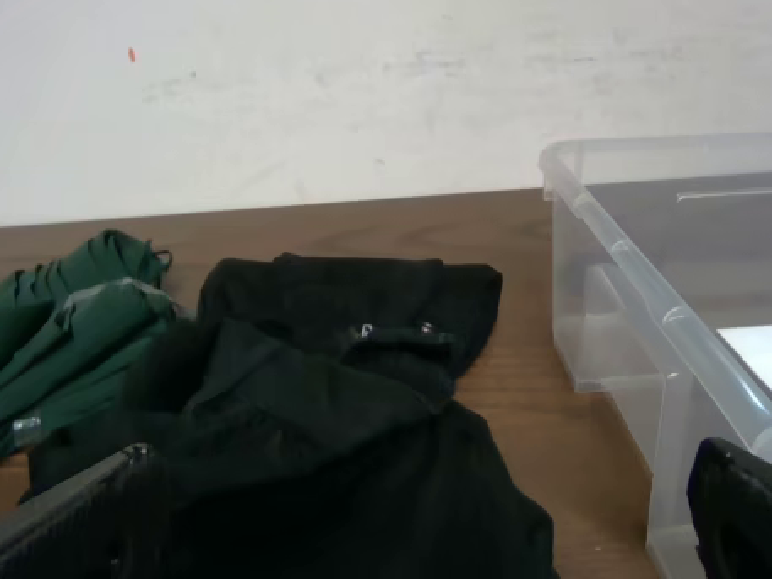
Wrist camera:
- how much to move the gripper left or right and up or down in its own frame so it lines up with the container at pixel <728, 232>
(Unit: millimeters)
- To line the gripper up with the container at pixel <728, 232> in its own frame, it should move 216 millimeters to the right and 66 millimeters down.
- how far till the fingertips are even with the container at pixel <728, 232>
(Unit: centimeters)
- 28.2 centimeters from the fingertips.
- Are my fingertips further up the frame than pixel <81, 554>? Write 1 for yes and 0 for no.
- 1.
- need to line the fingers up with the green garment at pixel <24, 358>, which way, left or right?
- The green garment at pixel <24, 358>? left.
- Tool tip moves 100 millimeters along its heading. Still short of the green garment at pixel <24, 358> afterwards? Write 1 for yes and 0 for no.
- 1
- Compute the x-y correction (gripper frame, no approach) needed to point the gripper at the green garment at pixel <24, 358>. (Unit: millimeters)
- The in-plane displacement from the gripper axis to the green garment at pixel <24, 358> amounts to 225 millimeters to the left and 108 millimeters down.
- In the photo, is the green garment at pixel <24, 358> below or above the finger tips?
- In the photo, the green garment at pixel <24, 358> is above the finger tips.
